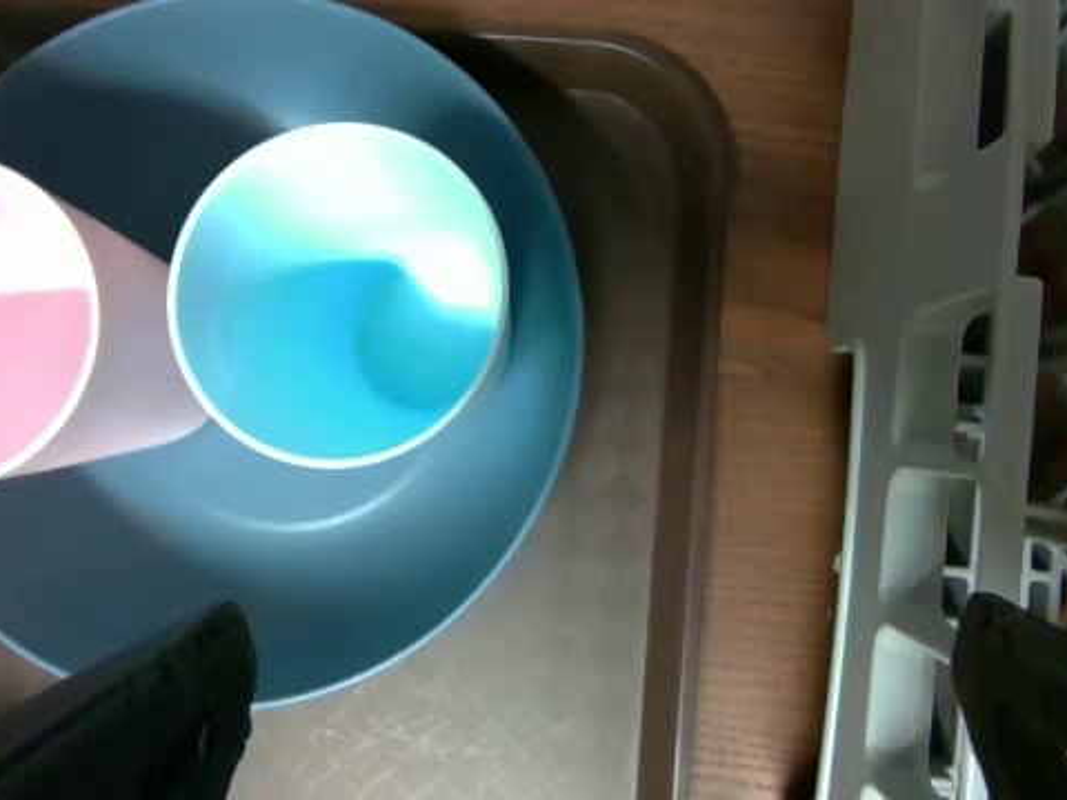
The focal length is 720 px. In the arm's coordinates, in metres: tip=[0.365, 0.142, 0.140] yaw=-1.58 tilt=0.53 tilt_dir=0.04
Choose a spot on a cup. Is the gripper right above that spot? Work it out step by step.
Cup: pixel (32, 381)
Going straight down, the gripper lands at: (599, 546)
Offset right in the picture ≈ -0.147 m
Offset up in the picture ≈ 0.047 m
Picture right, in the arm's axes = (cos(yaw), sin(yaw)) = (cos(-1.58), sin(-1.58)) = (-0.009, -1.000)
Picture up, in the arm's axes = (-sin(yaw), cos(yaw)) = (1.000, -0.009)
Move = offset right × picture right + offset up × picture up = -0.147 × (-0.009, -1.000) + 0.047 × (1.000, -0.009) = (0.048, 0.147) m
Target = tip + move = (0.365, 0.142) + (0.048, 0.147) = (0.413, 0.289) m
Distance to move = √(0.048² + 0.147²) = 0.155 m
Lined up (within 0.02 m)? 0.155 ≥ 0.02, so no
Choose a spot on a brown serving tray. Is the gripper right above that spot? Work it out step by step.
Brown serving tray: pixel (536, 707)
Going straight down, the gripper lands at: (599, 546)
Offset right in the picture ≈ -0.021 m
Offset up in the picture ≈ -0.053 m
Picture right, in the arm's axes = (cos(yaw), sin(yaw)) = (cos(-1.58), sin(-1.58)) = (-0.009, -1.000)
Picture up, in the arm's axes = (-sin(yaw), cos(yaw)) = (1.000, -0.009)
Move = offset right × picture right + offset up × picture up = -0.021 × (-0.009, -1.000) + (-0.053) × (1.000, -0.009) = (-0.053, 0.021) m
Target = tip + move = (0.365, 0.142) + (-0.053, 0.021) = (0.312, 0.163) m
Distance to move = √((-0.053)² + 0.021²) = 0.057 m
Lined up (within 0.02 m)? 0.057 ≥ 0.02, so no
